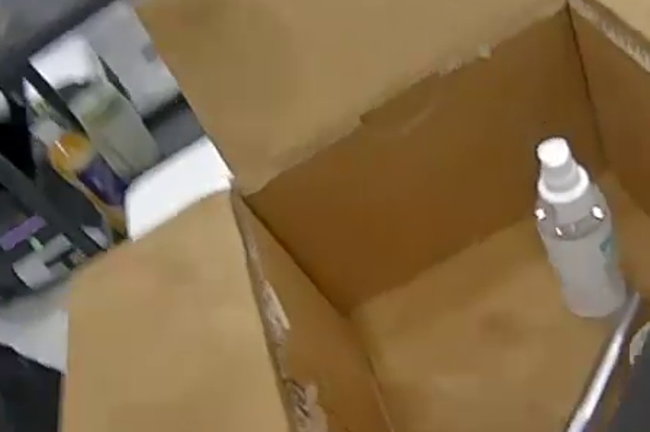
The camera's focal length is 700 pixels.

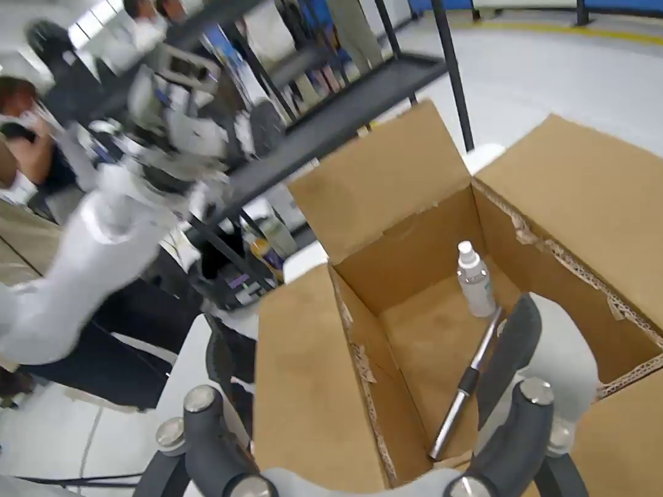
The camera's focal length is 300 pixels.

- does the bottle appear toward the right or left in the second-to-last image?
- Right
